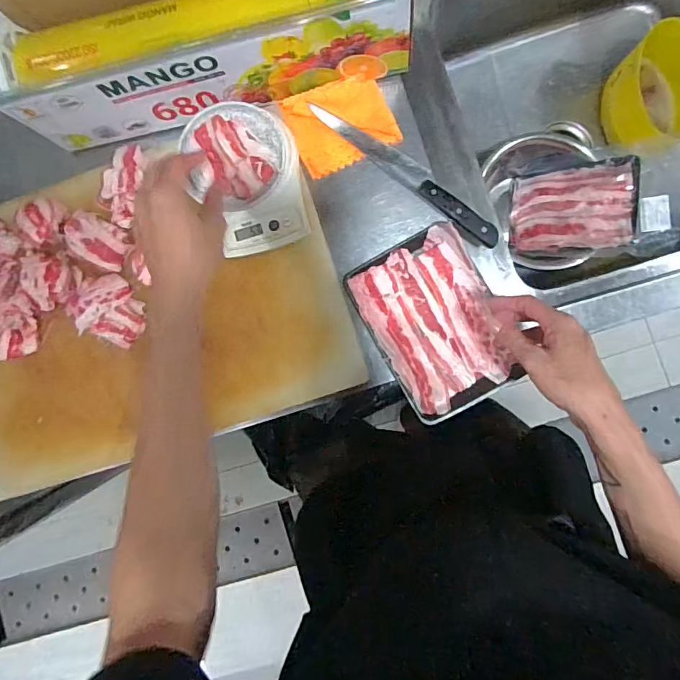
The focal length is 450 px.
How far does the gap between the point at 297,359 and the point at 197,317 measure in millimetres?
203

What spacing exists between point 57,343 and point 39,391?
6.9 centimetres

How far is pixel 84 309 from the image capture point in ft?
1.945

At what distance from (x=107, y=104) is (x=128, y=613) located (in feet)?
1.767

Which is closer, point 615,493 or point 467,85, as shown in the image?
point 615,493

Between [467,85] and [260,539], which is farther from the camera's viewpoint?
[260,539]

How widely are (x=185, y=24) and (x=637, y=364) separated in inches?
56.72

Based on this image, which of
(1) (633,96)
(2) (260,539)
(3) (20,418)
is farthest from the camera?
(2) (260,539)

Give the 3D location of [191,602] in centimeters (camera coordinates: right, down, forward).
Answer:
(-11.4, 19.8, 37.9)

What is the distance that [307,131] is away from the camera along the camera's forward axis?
58.3 cm

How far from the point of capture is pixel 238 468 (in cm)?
151.0

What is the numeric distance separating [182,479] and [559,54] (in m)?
0.980

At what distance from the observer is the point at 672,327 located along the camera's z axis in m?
1.291

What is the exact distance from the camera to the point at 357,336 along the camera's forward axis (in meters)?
0.613

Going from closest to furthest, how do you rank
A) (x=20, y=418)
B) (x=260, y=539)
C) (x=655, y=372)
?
(x=20, y=418), (x=655, y=372), (x=260, y=539)

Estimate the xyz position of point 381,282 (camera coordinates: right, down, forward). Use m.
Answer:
(0.055, -0.081, 0.593)

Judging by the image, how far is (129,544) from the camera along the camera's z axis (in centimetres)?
37.8

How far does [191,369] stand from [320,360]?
0.706 ft

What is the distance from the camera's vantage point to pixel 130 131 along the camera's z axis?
0.590 m

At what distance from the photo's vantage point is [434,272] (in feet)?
1.940

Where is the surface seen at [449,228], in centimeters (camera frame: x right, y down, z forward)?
(14.2, -14.8, 57.5)

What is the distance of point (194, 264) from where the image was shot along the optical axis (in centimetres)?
40.9

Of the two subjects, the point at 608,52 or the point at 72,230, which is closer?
the point at 72,230
